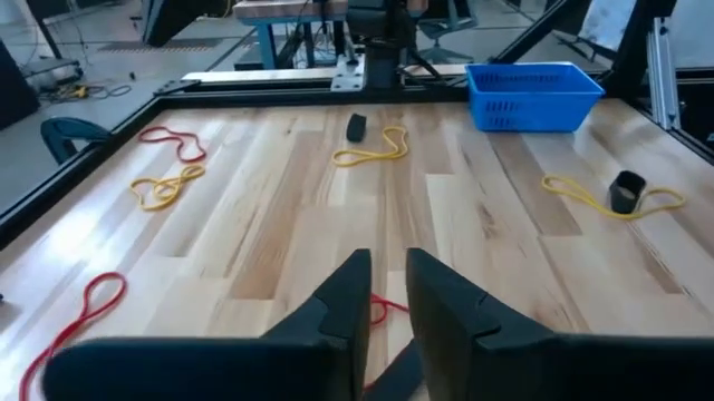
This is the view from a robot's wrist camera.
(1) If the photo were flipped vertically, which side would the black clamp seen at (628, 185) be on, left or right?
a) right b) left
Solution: a
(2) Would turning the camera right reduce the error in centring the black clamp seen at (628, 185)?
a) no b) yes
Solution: b
